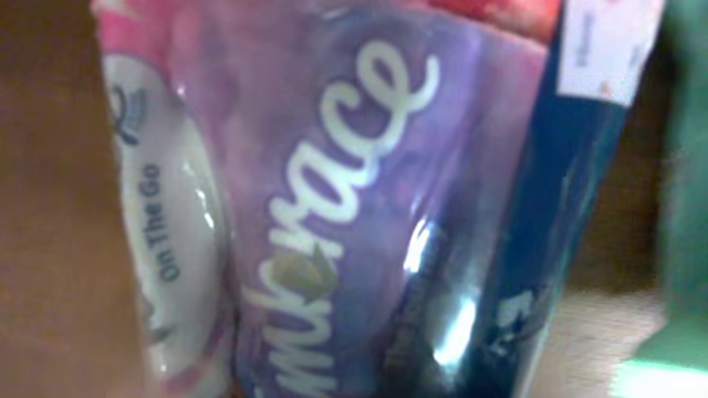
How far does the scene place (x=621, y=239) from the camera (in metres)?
0.102

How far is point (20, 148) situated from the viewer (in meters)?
0.134

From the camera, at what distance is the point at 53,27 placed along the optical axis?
0.125 meters

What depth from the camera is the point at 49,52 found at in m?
0.127

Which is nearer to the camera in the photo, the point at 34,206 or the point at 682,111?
the point at 682,111

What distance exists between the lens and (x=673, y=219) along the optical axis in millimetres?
98

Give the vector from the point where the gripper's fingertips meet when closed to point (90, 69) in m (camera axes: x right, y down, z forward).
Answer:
(-0.092, -0.080, 0.029)

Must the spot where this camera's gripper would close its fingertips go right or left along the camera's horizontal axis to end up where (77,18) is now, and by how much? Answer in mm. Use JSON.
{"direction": "left", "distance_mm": 95}

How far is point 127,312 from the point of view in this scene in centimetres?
13.3

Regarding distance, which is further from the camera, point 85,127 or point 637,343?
point 85,127

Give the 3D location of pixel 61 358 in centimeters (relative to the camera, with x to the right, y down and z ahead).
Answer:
(-11.6, 6.3, 14.1)

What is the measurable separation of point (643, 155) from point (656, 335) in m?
0.053

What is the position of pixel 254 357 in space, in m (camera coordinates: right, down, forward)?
(-0.035, 0.055, 0.125)

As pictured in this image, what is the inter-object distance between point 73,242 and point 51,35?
0.075m

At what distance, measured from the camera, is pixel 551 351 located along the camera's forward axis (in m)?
0.110

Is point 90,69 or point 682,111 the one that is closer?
point 682,111

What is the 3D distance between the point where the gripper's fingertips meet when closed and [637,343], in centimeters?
8.5

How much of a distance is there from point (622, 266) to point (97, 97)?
7.04 inches

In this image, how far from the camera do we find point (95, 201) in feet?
0.429

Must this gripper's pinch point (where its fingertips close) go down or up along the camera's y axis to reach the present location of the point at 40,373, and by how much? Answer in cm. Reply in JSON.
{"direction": "down", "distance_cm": 3.6}

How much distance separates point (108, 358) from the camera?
0.137 metres

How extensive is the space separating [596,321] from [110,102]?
17.4cm

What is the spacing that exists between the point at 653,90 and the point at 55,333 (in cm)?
22.0

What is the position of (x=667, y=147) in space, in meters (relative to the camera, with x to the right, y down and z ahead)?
(0.085, -0.014, 0.097)
